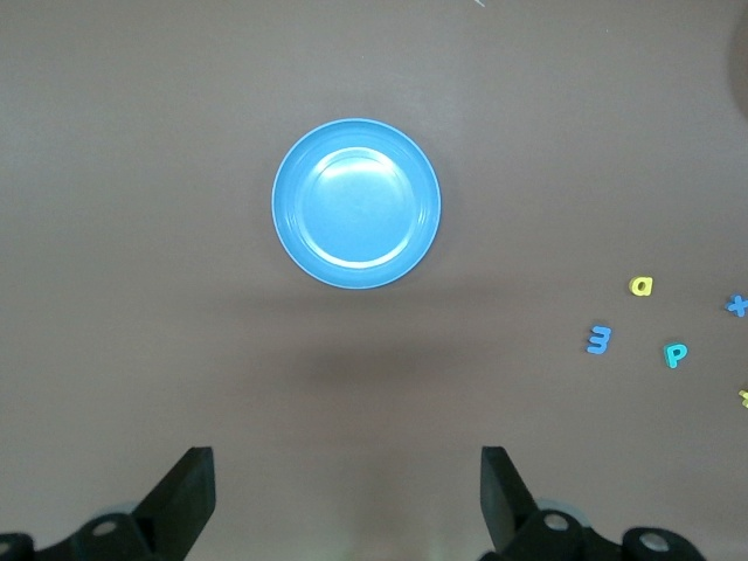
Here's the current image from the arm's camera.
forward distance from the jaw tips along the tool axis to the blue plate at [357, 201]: 395 mm
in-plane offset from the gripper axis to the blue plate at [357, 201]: 15 mm to the left, 129 mm up
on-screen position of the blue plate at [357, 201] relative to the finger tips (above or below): above
